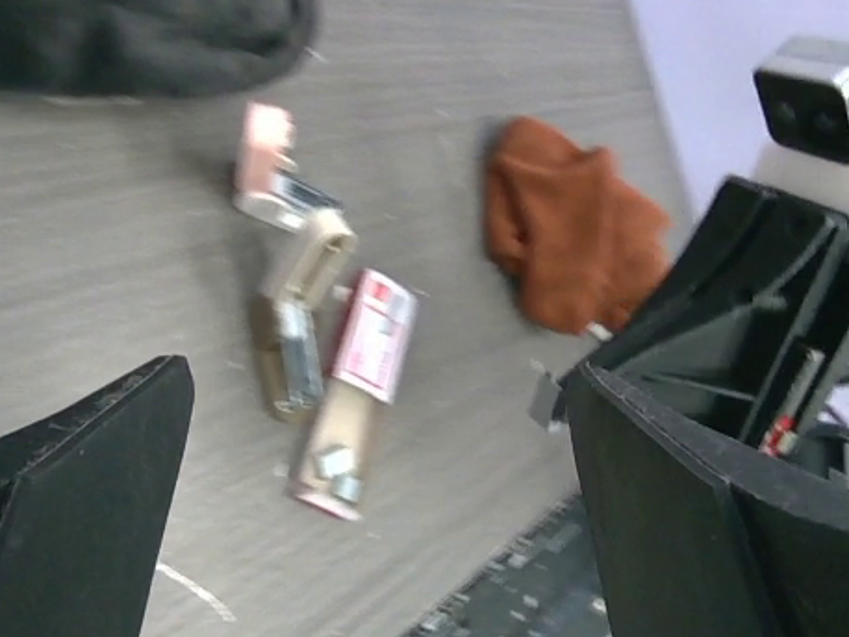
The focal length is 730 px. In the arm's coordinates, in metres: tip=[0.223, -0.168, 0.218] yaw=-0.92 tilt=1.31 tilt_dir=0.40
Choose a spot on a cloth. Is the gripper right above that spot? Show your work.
Cloth: at (575, 232)
Spot straight below the gripper: (33, 450)
Offset right in the picture ≈ 0.326 m
Offset up in the picture ≈ 0.178 m
Picture right, in the arm's axes = (cos(yaw), sin(yaw)) = (cos(-0.92), sin(-0.92)) = (0.606, -0.796)
Picture up, in the arm's axes = (-sin(yaw), cos(yaw)) = (0.796, 0.606)
Move = offset right × picture right + offset up × picture up = 0.326 × (0.606, -0.796) + 0.178 × (0.796, 0.606) = (0.339, -0.152) m
Target = tip + move = (0.223, -0.168) + (0.339, -0.152) = (0.562, -0.320) m
Distance to move = √(0.339² + (-0.152)²) = 0.372 m
Lined up (within 0.02 m)? 0.372 ≥ 0.02, so no
